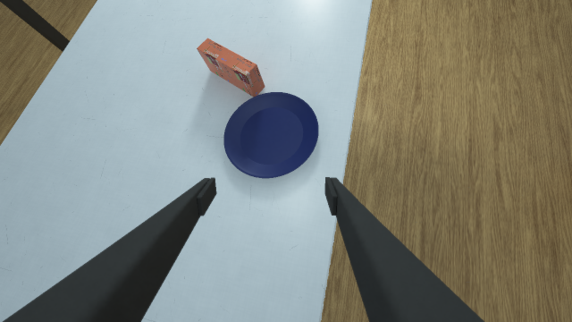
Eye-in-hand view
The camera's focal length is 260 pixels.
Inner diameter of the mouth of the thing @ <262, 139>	15.0 centimeters
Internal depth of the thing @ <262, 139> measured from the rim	0.8 centimeters
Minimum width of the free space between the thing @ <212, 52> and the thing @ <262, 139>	0.6 centimeters
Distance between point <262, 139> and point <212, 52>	17.0 centimeters
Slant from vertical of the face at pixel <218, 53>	90 degrees
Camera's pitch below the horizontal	66 degrees
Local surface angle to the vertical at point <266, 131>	90 degrees
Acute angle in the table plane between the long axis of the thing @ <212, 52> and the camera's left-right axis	39 degrees
